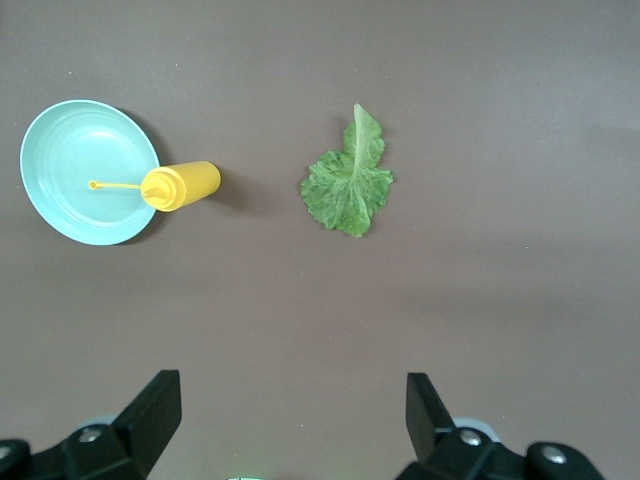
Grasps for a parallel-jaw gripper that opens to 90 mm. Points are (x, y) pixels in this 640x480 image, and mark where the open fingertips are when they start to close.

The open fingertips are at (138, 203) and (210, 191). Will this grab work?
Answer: Yes

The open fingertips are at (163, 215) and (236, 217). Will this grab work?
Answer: No

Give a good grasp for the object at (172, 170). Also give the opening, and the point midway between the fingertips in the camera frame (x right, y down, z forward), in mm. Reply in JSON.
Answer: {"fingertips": [[161, 157], [181, 216]], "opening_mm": 68, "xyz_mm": [-167, -61, 428]}

